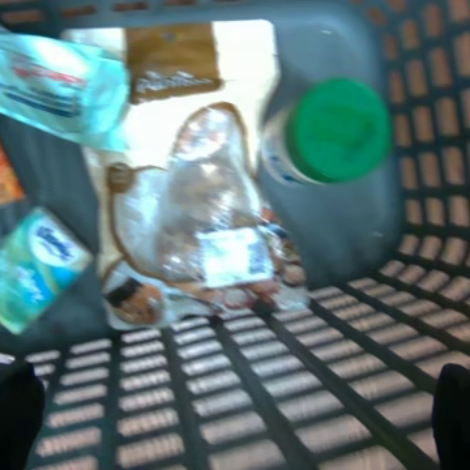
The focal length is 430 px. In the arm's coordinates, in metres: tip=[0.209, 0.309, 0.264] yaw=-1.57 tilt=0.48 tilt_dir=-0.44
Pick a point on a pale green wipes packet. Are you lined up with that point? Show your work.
Pale green wipes packet: at (47, 80)
Where the gripper would land: (156, 273)
Offset right in the picture ≈ -0.075 m
Offset up in the picture ≈ 0.133 m
Picture right, in the arm's axes = (cos(yaw), sin(yaw)) = (cos(-1.57), sin(-1.57)) = (0.001, -1.000)
Picture up, in the arm's axes = (-sin(yaw), cos(yaw)) = (1.000, 0.001)
Move = offset right · picture right + offset up · picture up = -0.075 · (0.001, -1.000) + 0.133 · (1.000, 0.001) = (0.133, 0.075) m
Target = tip + move = (0.209, 0.309) + (0.133, 0.075) = (0.342, 0.384) m
Distance to move = √(0.133² + 0.075²) = 0.153 m
Lined up (within 0.02 m)? 0.153 ≥ 0.02, so no
